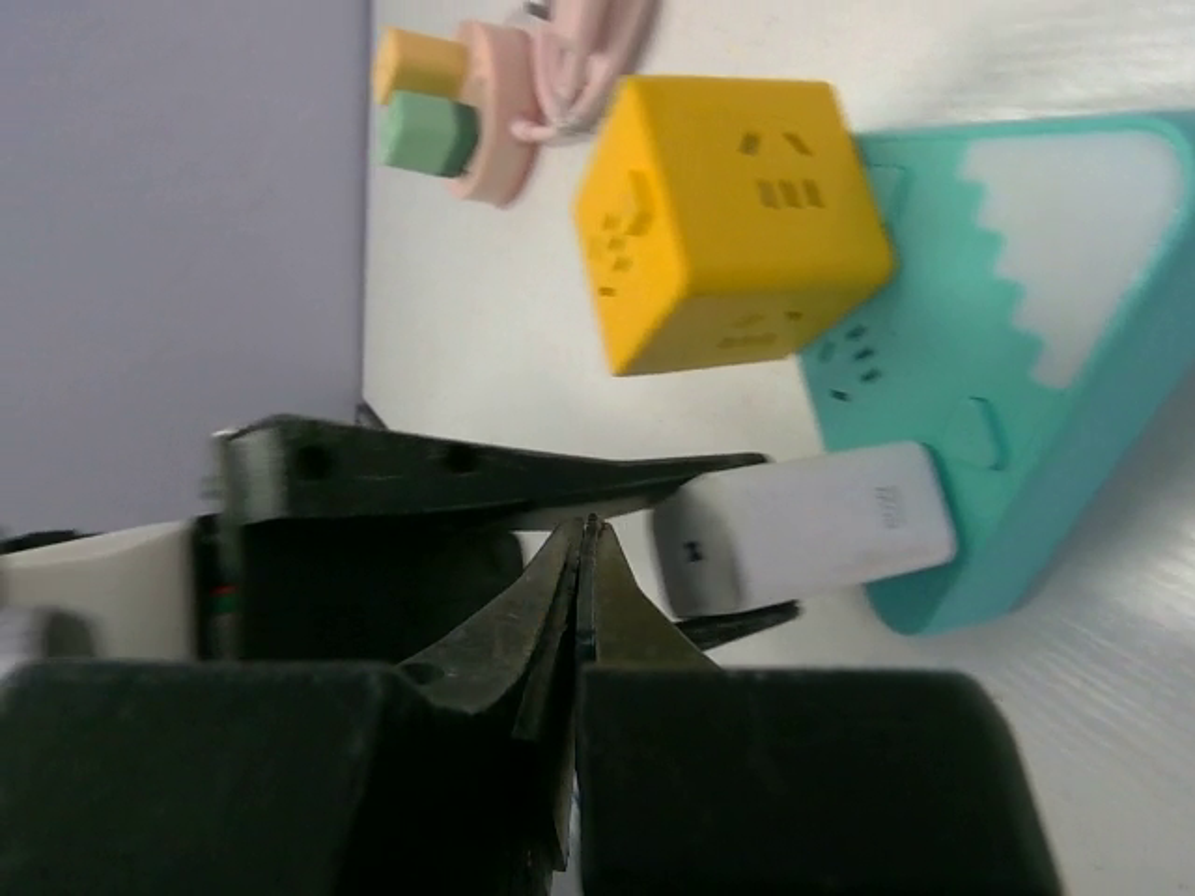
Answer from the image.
Q1. A bar sliding in from the left side of the image would reach which one last, the pink disc or the white block at <803, 523>?
A1. The white block

Q2. Between the pink disc and the white block at <803, 523>, which would min() with key set to pixel x return, the white block at <803, 523> or the pink disc?
A2. The pink disc

Q3. Would `dist(the white block at <803, 523>) < dist(the pink disc)` evaluate to true, with dist measured from the camera?
A3. Yes

Q4. With y pointing up, when moving the mouse from the pink disc to the white block at <803, 523>, is the vertical offset negative or positive?
A4. Negative

